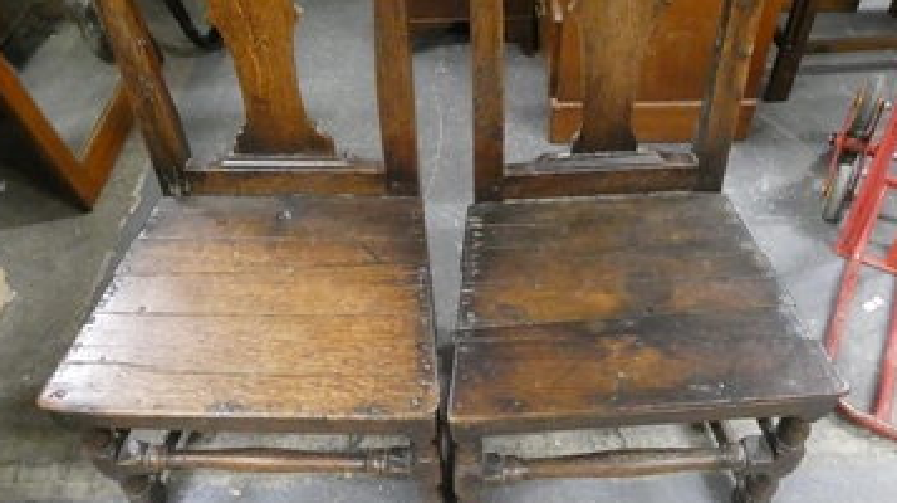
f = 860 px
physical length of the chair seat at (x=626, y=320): 44.6 cm.
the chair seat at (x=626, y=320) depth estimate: 106.6 cm.
